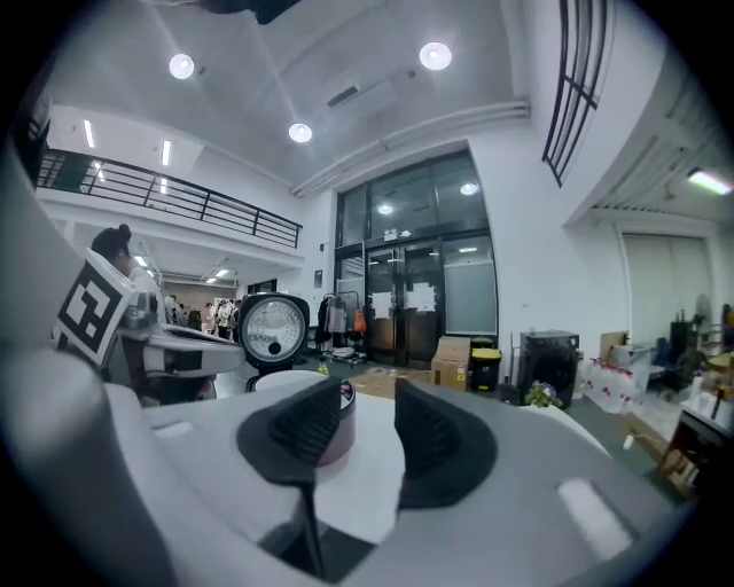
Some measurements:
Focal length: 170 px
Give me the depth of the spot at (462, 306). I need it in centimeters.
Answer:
about 288 centimeters
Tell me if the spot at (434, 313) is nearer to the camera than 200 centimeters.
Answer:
no
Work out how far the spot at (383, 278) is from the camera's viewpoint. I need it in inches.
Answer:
about 147 inches
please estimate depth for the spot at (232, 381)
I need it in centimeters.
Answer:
about 218 centimeters
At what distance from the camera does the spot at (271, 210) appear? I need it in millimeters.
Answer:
about 4106 millimeters
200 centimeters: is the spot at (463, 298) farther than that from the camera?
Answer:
yes
